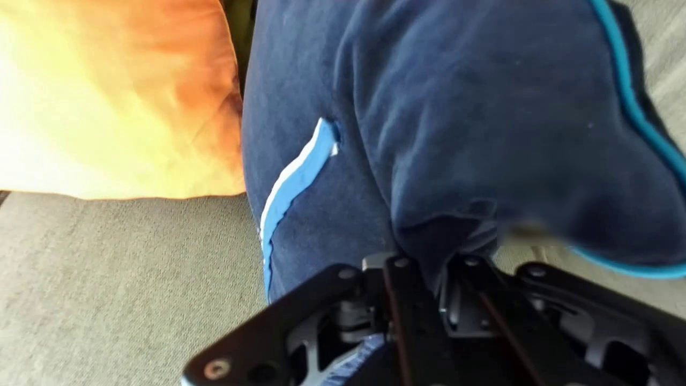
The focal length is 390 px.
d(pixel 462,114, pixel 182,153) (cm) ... 36.5
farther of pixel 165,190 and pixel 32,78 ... pixel 165,190
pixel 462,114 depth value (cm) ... 11.2
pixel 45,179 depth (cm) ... 44.1
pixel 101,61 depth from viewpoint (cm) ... 34.0
